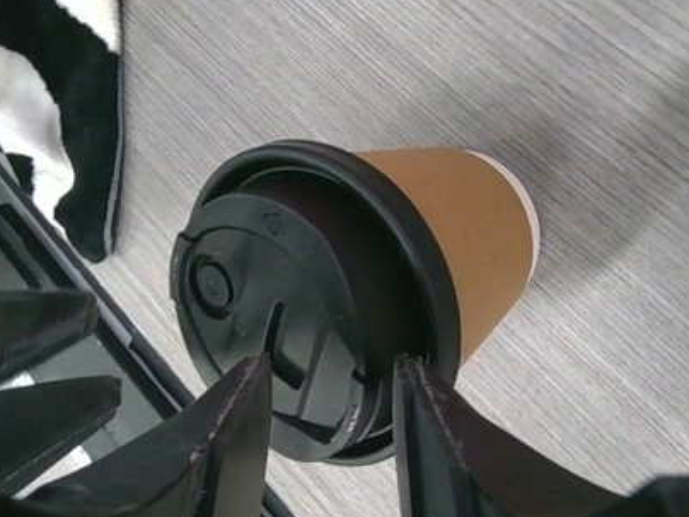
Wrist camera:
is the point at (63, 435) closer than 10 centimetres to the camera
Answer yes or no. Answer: No
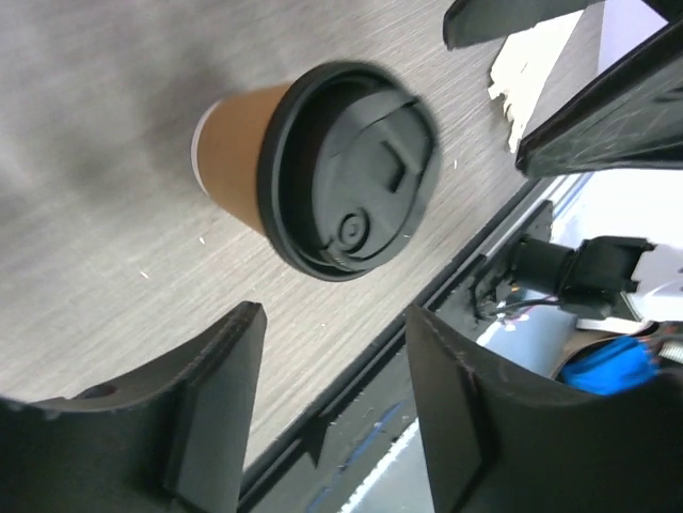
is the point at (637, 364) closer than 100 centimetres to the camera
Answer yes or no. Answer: Yes
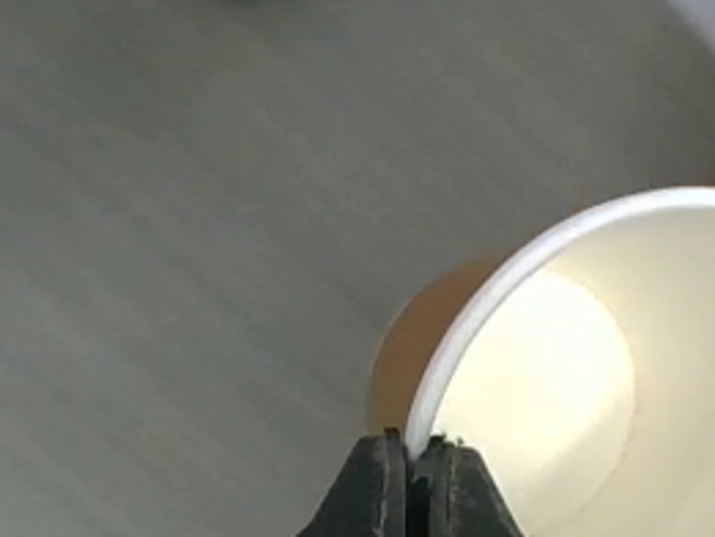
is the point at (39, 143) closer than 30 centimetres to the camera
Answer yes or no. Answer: No
